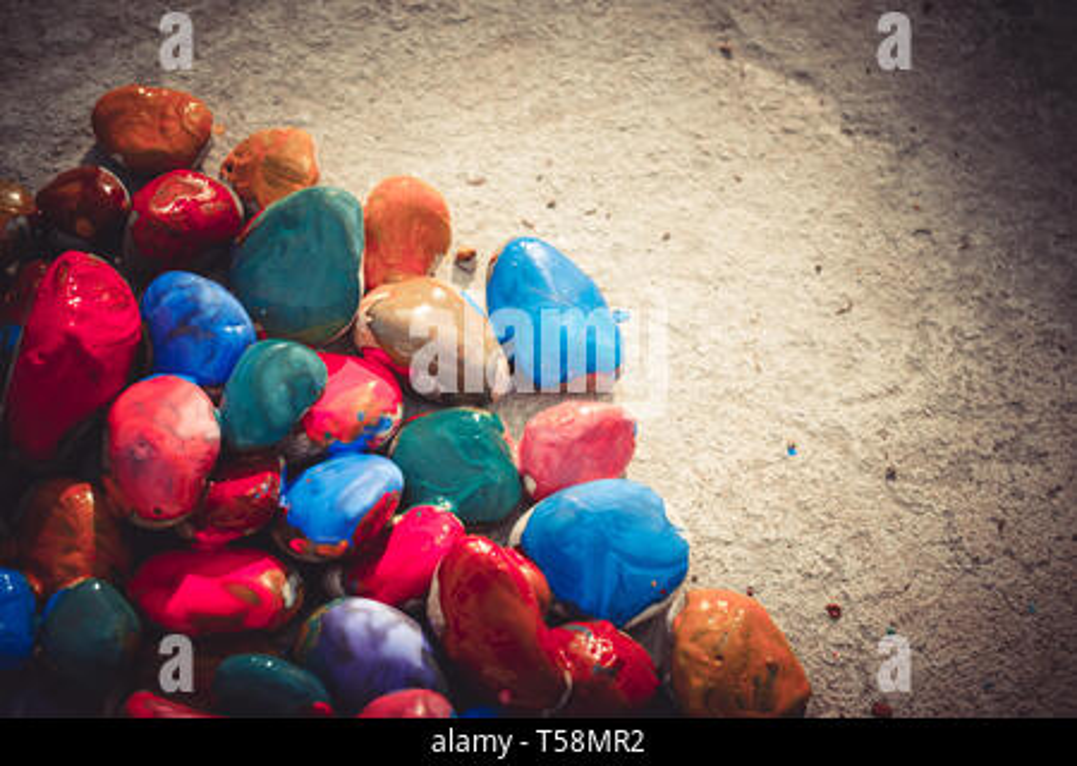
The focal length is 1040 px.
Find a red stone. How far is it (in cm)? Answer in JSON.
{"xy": [499, 625], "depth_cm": 22.8}
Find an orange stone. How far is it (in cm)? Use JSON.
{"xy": [733, 659], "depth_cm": 24.4}
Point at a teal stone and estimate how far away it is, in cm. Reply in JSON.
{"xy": [302, 266], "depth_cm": 26.0}
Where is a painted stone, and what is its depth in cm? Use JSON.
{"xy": [606, 549], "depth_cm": 24.8}
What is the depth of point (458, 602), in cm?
23.2
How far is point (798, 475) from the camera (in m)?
0.290
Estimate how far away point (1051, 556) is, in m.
0.284
